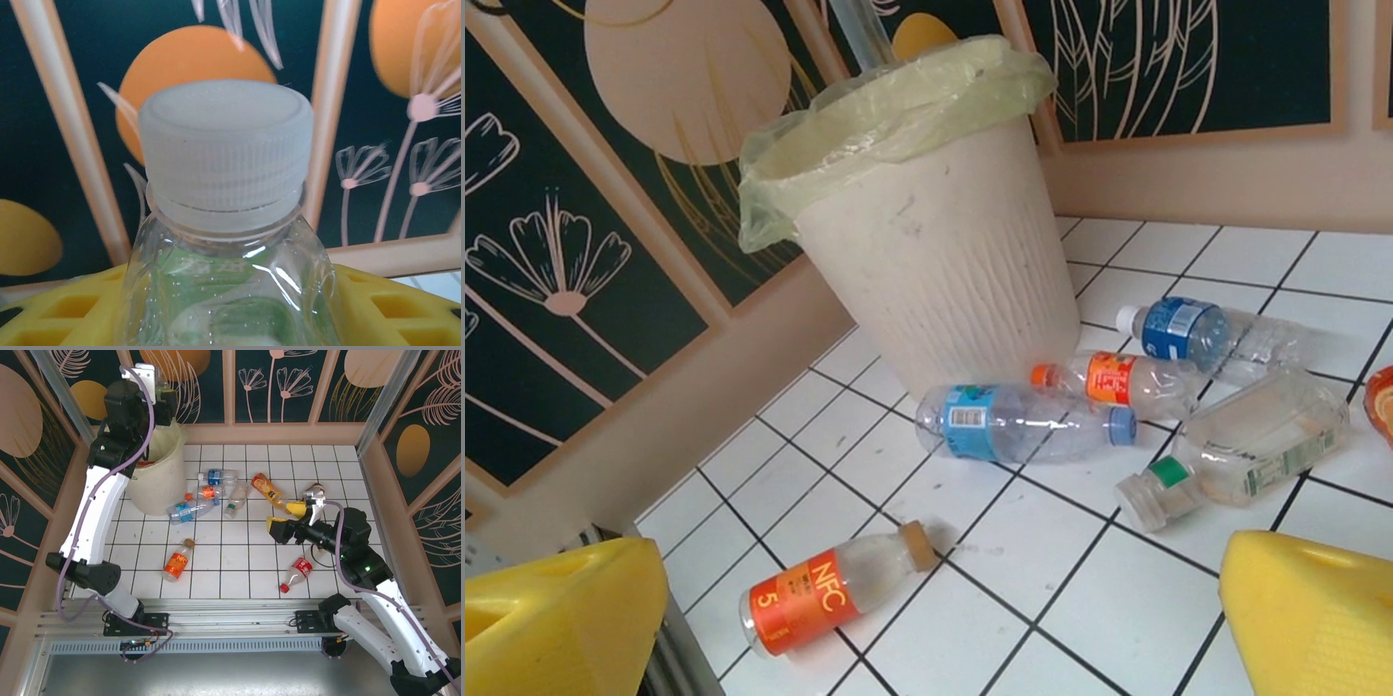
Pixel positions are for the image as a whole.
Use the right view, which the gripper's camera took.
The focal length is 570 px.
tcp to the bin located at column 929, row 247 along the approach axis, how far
0.391 meters.
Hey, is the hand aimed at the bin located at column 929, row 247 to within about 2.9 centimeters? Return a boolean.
False
